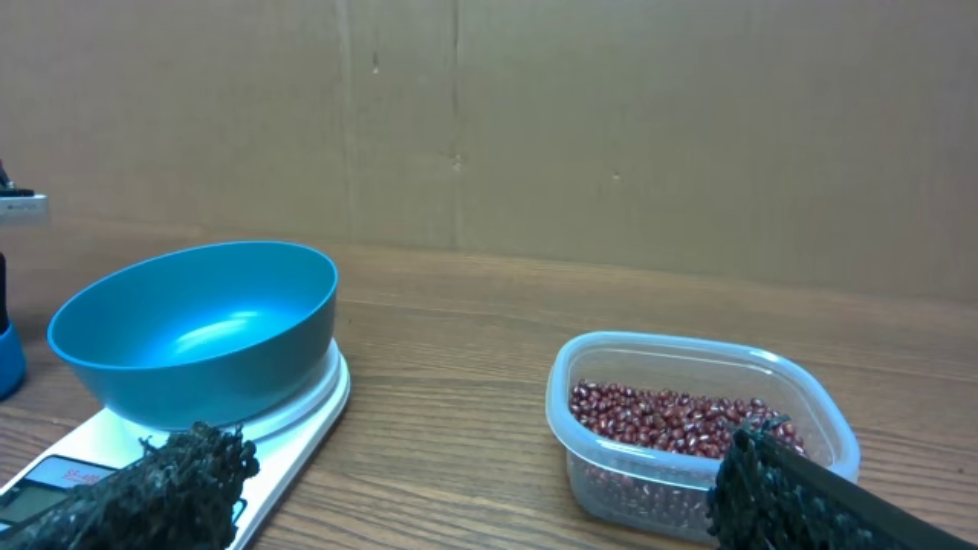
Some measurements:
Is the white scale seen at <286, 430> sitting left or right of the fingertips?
Left
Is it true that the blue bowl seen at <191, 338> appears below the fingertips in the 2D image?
No
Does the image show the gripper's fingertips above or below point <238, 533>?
Above
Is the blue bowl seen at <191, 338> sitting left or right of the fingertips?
Left
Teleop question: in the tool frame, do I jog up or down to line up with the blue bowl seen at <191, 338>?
Down
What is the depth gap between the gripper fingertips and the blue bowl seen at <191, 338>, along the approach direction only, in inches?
Around 9.7 in
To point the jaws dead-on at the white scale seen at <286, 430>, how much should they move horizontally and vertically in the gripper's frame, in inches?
Left by 5.0 in, then down by 6.0 in
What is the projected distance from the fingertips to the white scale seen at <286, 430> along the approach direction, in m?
Around 0.173 m
